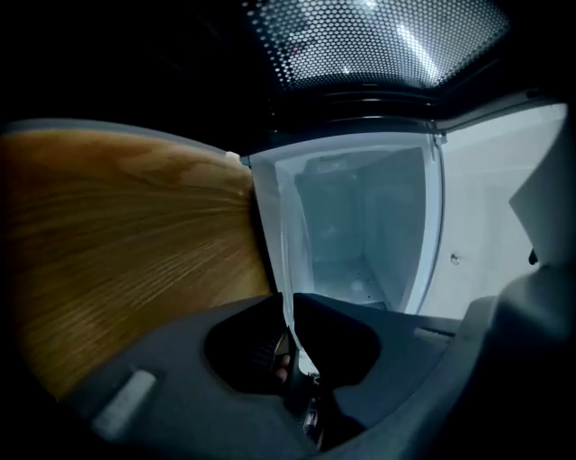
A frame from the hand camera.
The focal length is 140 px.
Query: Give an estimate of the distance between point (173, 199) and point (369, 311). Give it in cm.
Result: 13.3 centimetres
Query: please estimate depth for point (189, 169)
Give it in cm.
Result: 8.2 centimetres
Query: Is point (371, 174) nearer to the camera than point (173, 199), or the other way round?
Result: point (173, 199)
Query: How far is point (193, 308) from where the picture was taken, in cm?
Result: 7.0 centimetres
